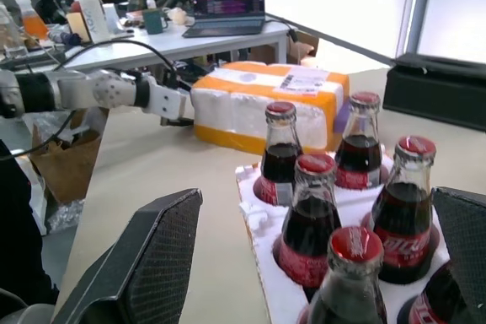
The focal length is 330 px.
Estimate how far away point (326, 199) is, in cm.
23.5
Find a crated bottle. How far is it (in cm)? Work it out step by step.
Location: (358, 158)
Opposite edges: (358, 92), (358, 189)
Size in the image = 189 - 92 = 97 px
Real size ~ 9.7 cm
Depth = focal length * real size / size in the image = 330 * 9.7 / 97 = 33.0 cm
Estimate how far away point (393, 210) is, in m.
0.253
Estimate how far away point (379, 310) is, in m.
0.182
